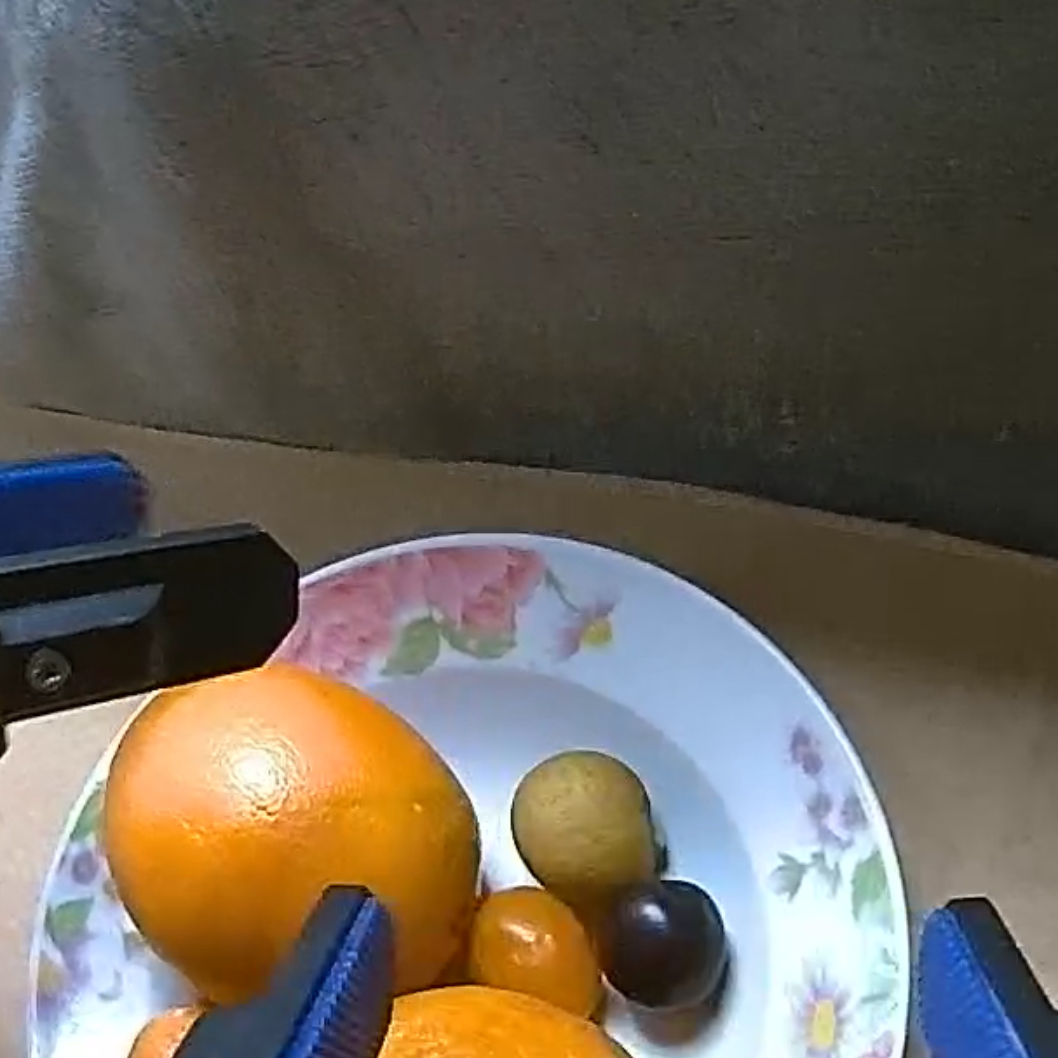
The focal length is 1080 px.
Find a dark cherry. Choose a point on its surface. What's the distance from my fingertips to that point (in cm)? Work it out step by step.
Where the fingertips would meet: pixel (659, 937), depth ≈ 12.9 cm
Dark cherry: pixel (663, 936), depth ≈ 18.0 cm
Forward = object depth − fingertip depth = 18.0 − 12.9 = 5.1 cm
Right of the fingertips ≈ 0.1 cm
Down from the fingertips ≈ 1.4 cm
Distance = √(forward² + right² + down²) = √(5.1² + 0.1² + 1.4²) = 5.3 cm
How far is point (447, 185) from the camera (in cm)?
16.9
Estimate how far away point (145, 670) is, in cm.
11.8
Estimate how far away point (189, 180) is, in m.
0.176
